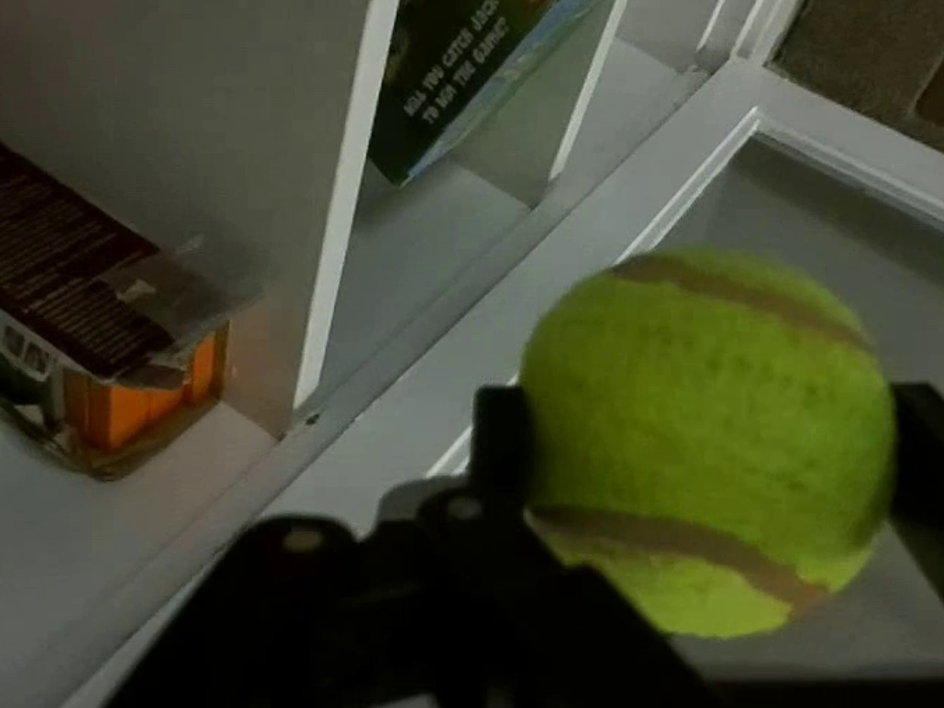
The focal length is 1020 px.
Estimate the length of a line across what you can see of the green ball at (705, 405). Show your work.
Actual span ≈ 6.0 cm
Edges: (694, 247), (723, 639)
Span in pixels = √((723 - 694)² + (639 - 247)²) = 393 px
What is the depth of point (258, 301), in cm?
49.2
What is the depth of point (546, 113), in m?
0.705
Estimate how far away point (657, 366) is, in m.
0.145
